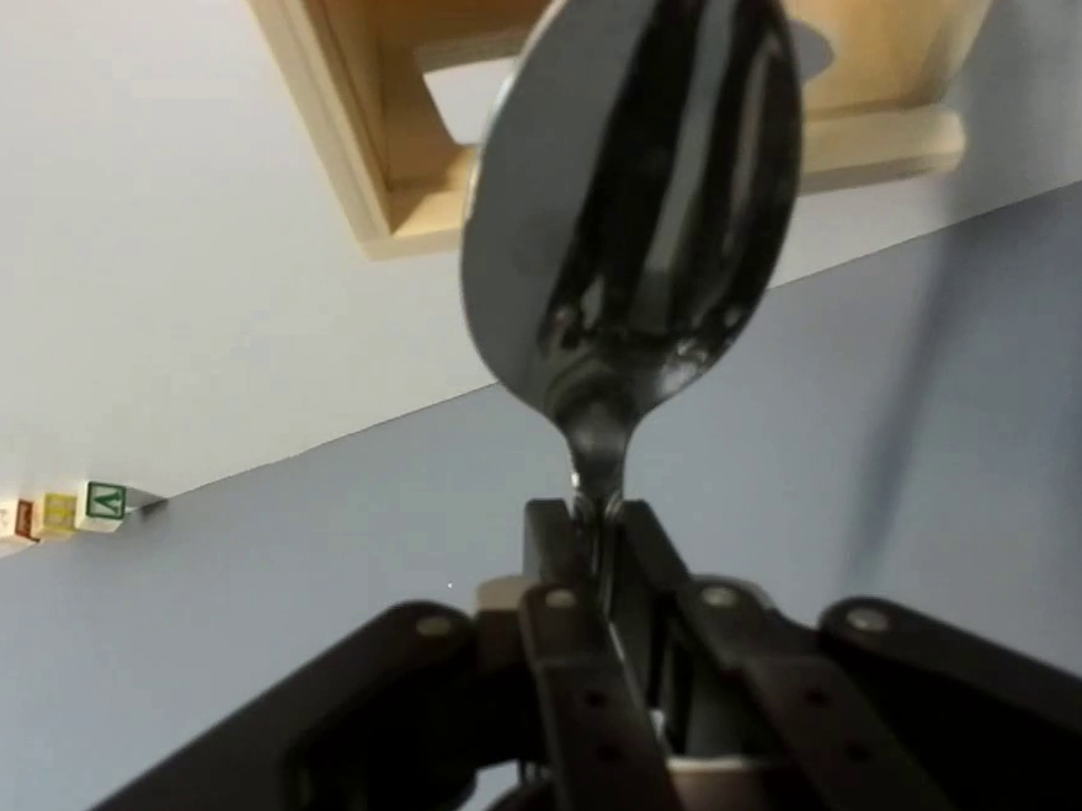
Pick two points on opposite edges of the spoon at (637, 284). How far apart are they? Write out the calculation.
Physical size ~ 5.0 cm
Edge pixels: (464, 227), (748, 322)
Size in pixels = sqrt((748 - 464)**2 + (322 - 227)**2) = 299 px
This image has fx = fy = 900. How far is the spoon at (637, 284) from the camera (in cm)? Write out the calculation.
Distance from the camera = focal length * physical size / size in pixels = 900 * 5.0 / 299 = 15.1 cm
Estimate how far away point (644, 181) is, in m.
0.139
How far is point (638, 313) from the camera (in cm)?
15.1
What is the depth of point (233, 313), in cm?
49.2
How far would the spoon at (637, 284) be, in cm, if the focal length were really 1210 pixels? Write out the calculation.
Distance from the camera = focal length * physical size / size in pixels = 1210 * 5.0 / 299 = 20.2 cm
